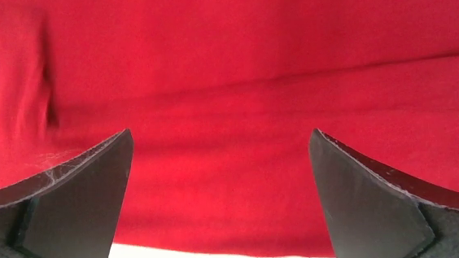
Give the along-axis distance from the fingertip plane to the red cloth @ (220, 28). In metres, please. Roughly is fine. 0.12m
